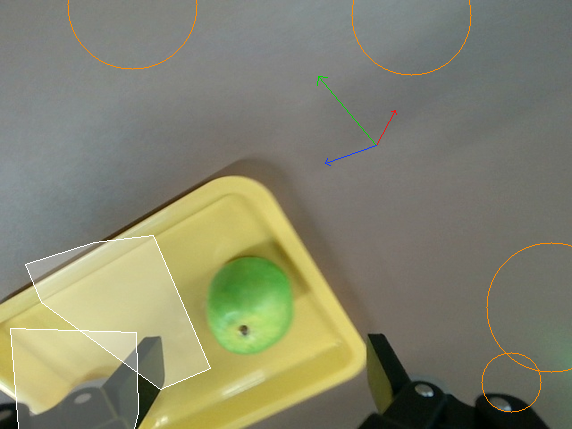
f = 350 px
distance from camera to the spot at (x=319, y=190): 314 mm
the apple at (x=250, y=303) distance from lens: 279 mm
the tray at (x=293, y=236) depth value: 295 mm
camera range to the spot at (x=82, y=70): 258 mm
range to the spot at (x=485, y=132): 305 mm
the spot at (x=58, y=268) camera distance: 323 mm
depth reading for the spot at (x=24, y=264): 319 mm
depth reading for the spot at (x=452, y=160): 313 mm
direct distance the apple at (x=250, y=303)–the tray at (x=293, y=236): 65 mm
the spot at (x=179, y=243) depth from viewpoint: 320 mm
